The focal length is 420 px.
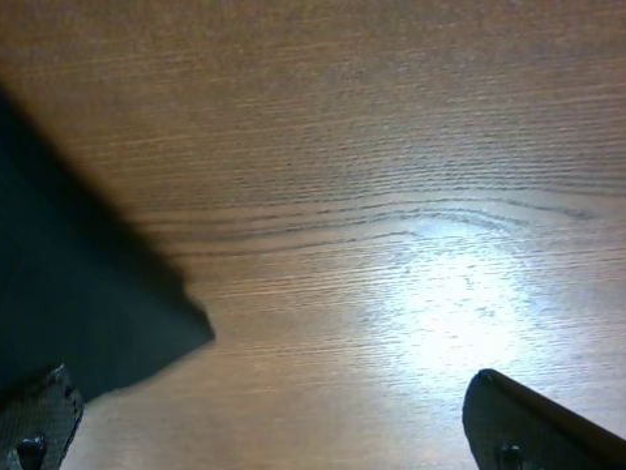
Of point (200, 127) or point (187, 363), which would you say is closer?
point (200, 127)

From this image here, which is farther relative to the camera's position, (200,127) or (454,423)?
(454,423)

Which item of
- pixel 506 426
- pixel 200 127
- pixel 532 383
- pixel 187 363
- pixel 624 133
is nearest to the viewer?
pixel 506 426

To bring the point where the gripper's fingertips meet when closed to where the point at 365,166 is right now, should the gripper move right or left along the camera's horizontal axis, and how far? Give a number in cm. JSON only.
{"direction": "right", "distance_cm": 3.7}

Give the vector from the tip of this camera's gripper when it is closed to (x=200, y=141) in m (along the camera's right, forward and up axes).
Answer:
(-0.048, 0.116, 0.082)

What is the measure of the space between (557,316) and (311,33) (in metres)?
0.226

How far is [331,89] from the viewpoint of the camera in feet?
0.680

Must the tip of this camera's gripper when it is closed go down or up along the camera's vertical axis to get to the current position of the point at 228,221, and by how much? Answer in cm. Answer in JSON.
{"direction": "up", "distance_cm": 4.2}

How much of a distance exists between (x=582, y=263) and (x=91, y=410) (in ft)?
1.066

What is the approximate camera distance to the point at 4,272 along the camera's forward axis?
0.707 feet

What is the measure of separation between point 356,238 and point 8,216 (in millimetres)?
187

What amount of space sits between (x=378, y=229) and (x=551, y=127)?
3.95 inches

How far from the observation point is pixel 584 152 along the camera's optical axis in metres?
0.235

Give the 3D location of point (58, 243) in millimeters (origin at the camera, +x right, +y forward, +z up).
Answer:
(-138, 216, -5)

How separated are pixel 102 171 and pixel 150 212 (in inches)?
1.26

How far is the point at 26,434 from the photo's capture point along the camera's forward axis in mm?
72

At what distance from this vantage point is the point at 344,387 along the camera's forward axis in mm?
286

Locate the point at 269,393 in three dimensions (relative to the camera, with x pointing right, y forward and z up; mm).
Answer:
(-30, 282, -106)

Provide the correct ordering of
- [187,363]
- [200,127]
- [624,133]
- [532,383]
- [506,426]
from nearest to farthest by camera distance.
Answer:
[506,426], [200,127], [624,133], [187,363], [532,383]

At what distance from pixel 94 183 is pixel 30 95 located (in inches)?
1.99

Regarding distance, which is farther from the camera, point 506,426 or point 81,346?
point 81,346

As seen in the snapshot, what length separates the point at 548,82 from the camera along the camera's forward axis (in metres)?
0.218

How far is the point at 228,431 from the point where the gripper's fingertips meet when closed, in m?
0.230

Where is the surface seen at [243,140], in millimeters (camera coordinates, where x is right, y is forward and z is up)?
(-36, 212, 48)

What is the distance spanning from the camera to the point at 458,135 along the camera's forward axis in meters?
0.224

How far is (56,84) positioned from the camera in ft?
0.627

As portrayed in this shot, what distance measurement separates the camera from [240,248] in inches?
9.33
